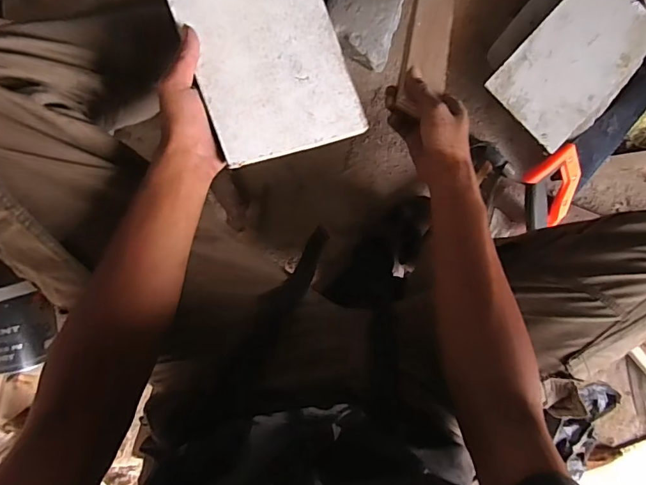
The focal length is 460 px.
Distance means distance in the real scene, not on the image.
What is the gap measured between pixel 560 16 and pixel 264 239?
0.570 m

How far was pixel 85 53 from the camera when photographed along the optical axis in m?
0.474

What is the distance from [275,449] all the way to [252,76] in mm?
340

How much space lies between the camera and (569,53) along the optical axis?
0.656 meters

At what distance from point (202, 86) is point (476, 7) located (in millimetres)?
517

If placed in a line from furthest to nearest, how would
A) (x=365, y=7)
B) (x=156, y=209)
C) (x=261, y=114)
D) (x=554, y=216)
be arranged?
(x=554, y=216) > (x=365, y=7) > (x=261, y=114) > (x=156, y=209)

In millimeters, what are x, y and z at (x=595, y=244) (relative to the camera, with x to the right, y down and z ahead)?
(318, 2, 506)

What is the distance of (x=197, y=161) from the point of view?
1.458ft

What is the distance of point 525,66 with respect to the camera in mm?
658

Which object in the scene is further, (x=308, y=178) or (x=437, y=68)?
(x=308, y=178)

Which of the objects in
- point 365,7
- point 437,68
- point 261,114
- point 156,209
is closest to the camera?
point 156,209

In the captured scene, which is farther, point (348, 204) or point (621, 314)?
point (348, 204)

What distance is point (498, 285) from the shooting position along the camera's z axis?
43.1cm

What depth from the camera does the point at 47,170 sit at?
0.426 m

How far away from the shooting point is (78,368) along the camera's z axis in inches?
14.08

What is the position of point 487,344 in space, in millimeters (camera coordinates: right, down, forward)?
(151, 93, 404)

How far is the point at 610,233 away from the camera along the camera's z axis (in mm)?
511

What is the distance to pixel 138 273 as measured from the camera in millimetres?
394

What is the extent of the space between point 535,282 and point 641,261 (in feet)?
0.384

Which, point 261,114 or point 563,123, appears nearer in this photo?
point 261,114

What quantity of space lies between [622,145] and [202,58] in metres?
0.685

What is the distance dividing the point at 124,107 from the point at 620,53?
0.694 meters

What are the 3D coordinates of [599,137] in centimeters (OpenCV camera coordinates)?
(44.9, -17.1, 70.4)
